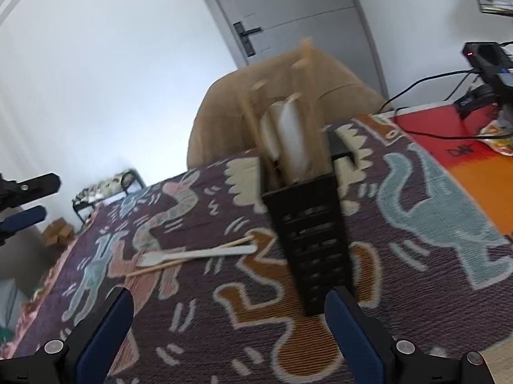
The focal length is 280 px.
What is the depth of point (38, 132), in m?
1.89
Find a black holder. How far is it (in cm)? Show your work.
Position in the image: (309, 231)
Edges: (280, 243), (346, 231)
Span in pixels = sqrt((346 - 280)^2 + (243 - 231)^2) = 67 px
True span: about 4.2 cm
Depth = focal length * true span / span in pixels = 280 * 4.2 / 67 = 17.6 cm
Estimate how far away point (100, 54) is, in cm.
149.3
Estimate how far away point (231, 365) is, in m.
0.20
